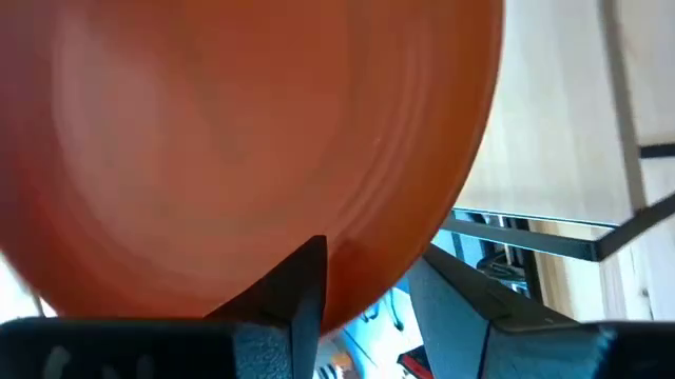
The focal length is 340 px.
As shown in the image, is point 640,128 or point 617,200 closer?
point 617,200

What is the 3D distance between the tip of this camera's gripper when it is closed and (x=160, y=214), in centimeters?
9.1

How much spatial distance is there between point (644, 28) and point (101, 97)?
14.26 inches

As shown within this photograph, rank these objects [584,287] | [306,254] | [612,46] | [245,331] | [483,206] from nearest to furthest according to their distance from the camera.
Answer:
[245,331] → [306,254] → [612,46] → [483,206] → [584,287]

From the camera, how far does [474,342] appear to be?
0.06 metres

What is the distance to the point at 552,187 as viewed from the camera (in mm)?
203

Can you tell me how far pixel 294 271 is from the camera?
0.08m

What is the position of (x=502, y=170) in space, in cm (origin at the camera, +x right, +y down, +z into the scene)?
(11.2, -1.5, 23.4)

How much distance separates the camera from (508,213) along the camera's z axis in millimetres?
240

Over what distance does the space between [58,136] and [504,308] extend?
6.72 inches

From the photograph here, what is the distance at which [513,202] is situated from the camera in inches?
9.17

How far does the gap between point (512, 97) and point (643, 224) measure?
0.10 metres

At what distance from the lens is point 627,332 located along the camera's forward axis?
0.04 meters

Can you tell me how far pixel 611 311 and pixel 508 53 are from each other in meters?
0.30

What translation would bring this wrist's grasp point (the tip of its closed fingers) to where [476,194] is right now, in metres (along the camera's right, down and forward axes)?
(0.096, -0.018, 0.155)

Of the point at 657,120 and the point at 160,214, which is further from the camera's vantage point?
the point at 657,120

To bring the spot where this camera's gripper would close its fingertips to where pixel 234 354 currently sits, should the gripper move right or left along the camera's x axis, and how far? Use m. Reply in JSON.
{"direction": "left", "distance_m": 0.021}

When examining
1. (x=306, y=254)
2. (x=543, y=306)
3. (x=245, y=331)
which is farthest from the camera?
(x=306, y=254)

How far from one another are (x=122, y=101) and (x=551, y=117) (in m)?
0.22

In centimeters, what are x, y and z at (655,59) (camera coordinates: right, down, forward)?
(24.0, -10.1, 25.7)

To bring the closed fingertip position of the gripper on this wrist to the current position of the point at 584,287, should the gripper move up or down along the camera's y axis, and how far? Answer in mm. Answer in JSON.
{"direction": "down", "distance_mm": 84}

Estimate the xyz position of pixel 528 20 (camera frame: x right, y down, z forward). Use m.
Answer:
(0.105, -0.096, 0.188)

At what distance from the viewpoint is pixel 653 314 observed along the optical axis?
30.7 cm

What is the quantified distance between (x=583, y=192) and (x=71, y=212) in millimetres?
249

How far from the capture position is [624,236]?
160 millimetres

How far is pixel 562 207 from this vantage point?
0.20 meters

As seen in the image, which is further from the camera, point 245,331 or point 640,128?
point 640,128
